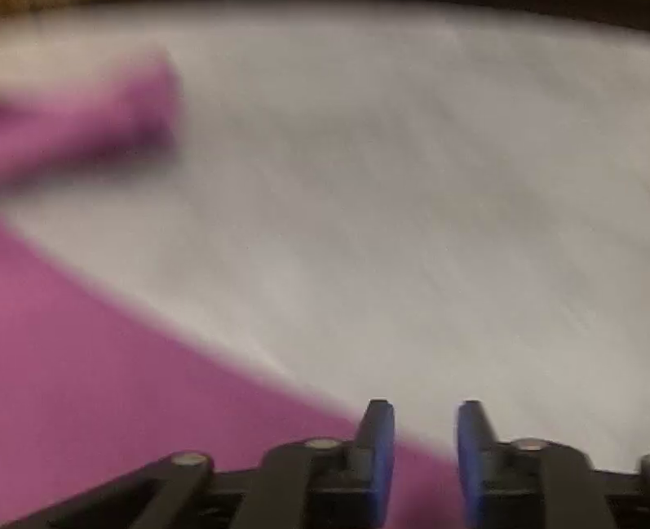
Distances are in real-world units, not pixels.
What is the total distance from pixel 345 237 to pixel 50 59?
50.7 cm

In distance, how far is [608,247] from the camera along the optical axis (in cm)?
39.4

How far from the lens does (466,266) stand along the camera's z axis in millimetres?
394

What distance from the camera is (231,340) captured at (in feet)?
1.166

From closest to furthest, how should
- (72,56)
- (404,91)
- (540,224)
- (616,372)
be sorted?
(616,372) < (540,224) < (404,91) < (72,56)

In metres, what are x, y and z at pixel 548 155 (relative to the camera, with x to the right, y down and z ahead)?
(0.180, -0.090, 0.468)

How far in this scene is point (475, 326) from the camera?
360 millimetres

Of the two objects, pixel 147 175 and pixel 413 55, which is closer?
pixel 147 175

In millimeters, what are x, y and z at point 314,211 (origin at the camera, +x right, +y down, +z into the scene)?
(-8, -38, 441)

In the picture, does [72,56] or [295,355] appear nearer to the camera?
[295,355]

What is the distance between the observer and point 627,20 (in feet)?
5.206

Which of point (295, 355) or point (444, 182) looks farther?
point (444, 182)

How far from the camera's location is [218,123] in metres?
0.534

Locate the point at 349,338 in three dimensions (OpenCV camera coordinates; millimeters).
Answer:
(14, 43, 356)

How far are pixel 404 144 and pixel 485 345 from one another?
0.677 feet

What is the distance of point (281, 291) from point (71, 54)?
50.1cm

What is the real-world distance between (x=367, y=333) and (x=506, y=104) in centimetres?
28.0

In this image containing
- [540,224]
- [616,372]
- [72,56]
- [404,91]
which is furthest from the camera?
[72,56]

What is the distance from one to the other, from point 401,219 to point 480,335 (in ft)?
0.368

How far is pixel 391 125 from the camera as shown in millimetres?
509

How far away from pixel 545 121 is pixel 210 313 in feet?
1.084

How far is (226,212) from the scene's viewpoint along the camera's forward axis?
0.448 metres

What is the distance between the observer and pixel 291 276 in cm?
39.5
